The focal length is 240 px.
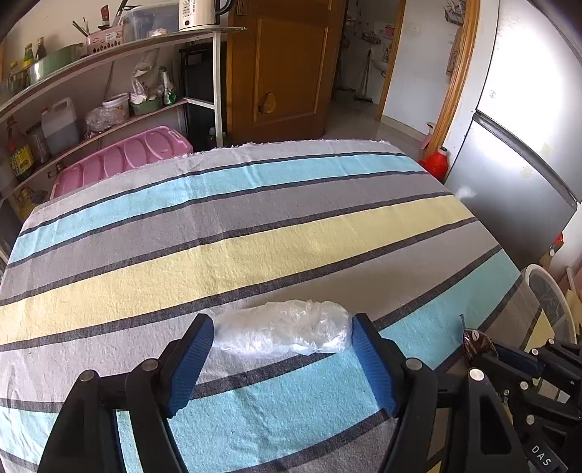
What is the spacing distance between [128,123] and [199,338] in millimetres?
1068

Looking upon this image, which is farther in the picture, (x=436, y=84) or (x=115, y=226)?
(x=436, y=84)

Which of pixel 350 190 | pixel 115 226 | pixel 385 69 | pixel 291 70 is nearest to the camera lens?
pixel 115 226

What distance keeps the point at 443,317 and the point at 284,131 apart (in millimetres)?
1352

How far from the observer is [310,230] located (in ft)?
0.627

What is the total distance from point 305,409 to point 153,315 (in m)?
0.106

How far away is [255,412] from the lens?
0.312ft

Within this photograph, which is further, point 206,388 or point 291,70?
point 291,70

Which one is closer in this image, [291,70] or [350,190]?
[350,190]

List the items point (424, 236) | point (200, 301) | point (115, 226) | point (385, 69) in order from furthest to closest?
point (385, 69) > point (424, 236) > point (115, 226) > point (200, 301)

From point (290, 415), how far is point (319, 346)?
4.1cm

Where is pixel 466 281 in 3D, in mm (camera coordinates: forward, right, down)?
(170, 161, 38)

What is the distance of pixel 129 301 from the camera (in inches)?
5.02

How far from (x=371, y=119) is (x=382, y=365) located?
2.739 m

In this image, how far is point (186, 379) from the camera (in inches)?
2.82

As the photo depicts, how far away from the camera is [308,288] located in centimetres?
15.3

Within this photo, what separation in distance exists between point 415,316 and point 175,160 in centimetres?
28.8

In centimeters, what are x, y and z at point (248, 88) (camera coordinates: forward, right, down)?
(94.9, -19.2, -70.8)

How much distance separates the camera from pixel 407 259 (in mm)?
181

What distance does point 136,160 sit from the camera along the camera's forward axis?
618 mm

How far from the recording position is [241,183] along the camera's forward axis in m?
0.227

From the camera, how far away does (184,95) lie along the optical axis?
3.051 feet

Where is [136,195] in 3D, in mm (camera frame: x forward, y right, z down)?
(203, -158, -45)
